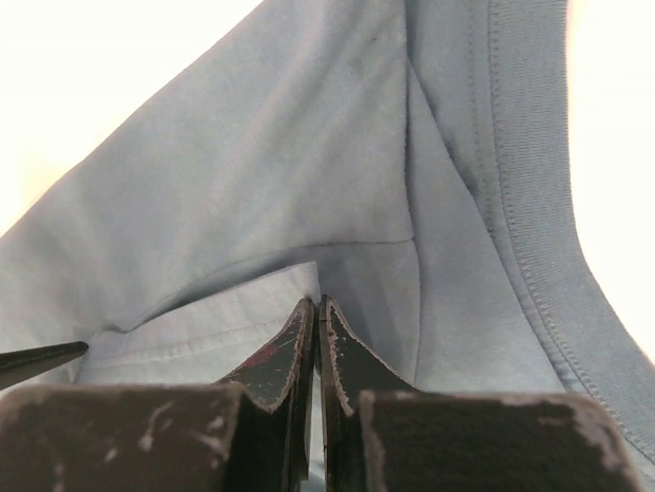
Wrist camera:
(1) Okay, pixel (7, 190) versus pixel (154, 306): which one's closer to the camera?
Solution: pixel (154, 306)
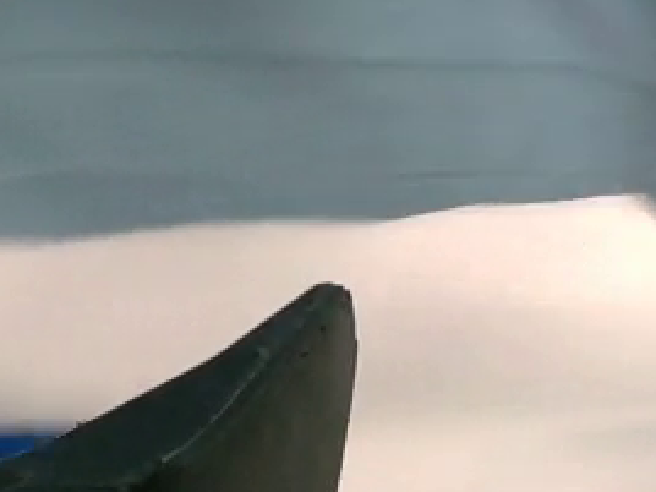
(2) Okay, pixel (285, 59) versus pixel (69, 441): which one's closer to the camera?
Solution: pixel (69, 441)
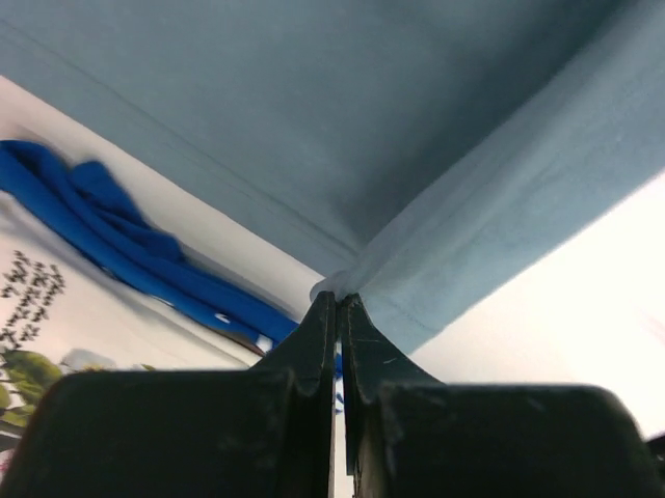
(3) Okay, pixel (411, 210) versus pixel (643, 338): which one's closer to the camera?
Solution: pixel (411, 210)
